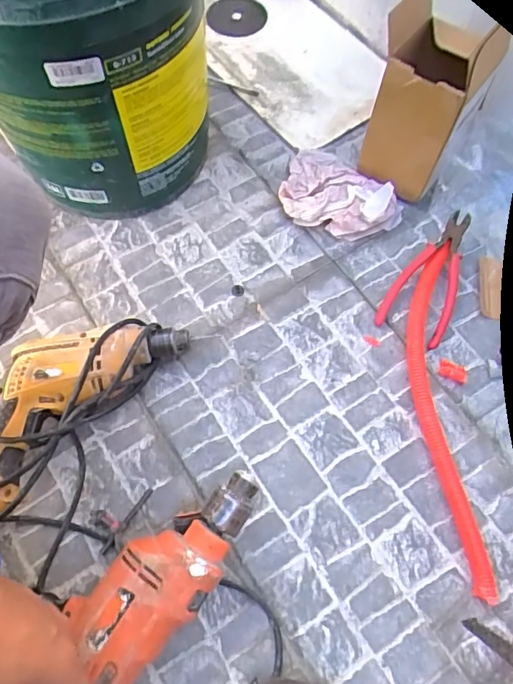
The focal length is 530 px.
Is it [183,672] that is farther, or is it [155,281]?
[155,281]

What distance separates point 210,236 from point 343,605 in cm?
46.7

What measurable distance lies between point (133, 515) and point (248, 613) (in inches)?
6.01

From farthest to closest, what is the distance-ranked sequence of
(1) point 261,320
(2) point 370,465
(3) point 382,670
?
(1) point 261,320 > (2) point 370,465 > (3) point 382,670

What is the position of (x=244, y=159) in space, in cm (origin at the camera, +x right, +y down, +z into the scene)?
(-1.7, -26.6, 77.4)

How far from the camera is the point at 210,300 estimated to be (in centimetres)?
67.0

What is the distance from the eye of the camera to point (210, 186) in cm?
74.8

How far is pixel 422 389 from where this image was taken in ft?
1.998

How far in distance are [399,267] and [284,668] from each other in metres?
0.476

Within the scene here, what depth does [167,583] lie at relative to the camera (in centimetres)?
45.6

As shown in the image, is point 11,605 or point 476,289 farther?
point 476,289

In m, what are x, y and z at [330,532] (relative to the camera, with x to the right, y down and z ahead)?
(0.077, 0.199, 0.553)

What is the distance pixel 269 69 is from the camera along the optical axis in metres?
0.848

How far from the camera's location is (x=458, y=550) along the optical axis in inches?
21.38

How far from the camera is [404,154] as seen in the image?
0.662 m

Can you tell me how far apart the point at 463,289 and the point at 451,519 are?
0.926 feet

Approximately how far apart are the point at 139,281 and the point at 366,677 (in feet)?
1.655

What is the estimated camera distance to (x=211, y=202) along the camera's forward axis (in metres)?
0.735

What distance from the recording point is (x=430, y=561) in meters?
0.540

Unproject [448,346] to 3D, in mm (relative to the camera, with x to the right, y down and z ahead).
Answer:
(231, 6, 638)

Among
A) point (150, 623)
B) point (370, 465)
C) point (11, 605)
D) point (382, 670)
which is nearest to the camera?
point (11, 605)

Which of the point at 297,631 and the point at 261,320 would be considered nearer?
the point at 297,631

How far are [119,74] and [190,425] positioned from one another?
37.0 centimetres
